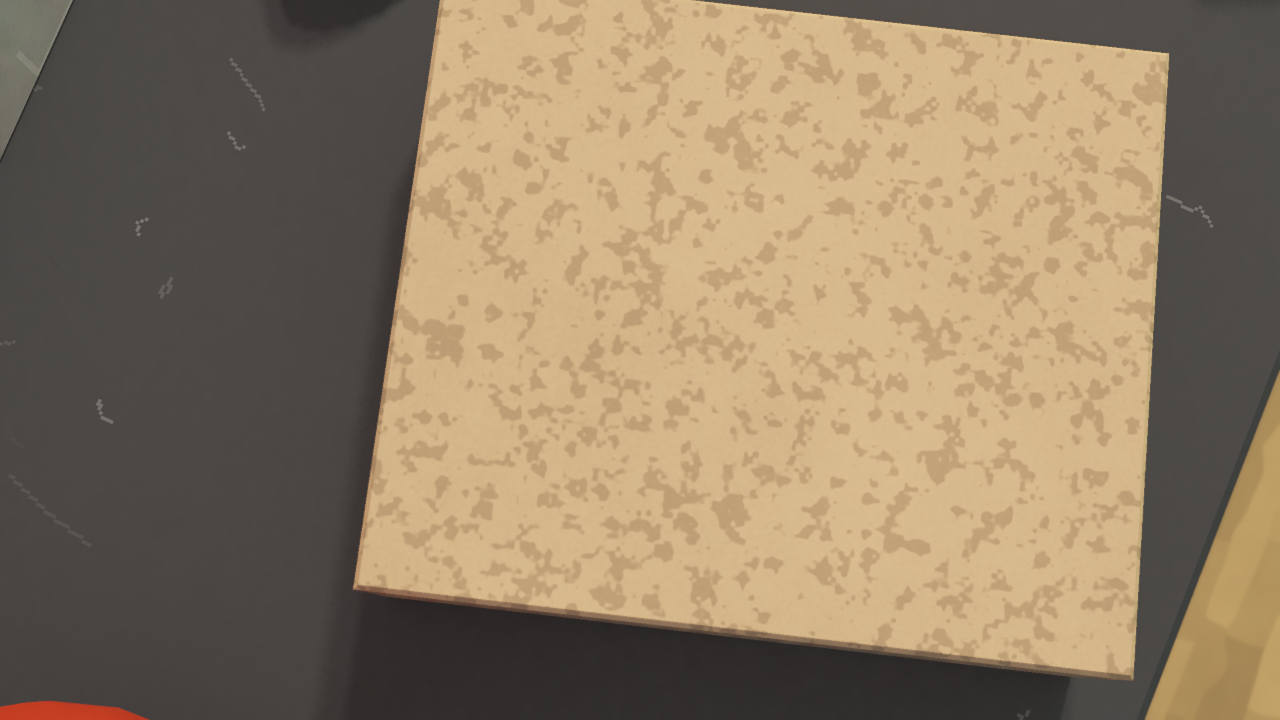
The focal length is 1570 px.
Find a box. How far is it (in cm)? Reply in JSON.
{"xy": [776, 331], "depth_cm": 25.5}
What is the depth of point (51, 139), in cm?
29.7
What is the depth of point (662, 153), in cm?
26.0
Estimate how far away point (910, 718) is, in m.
0.279
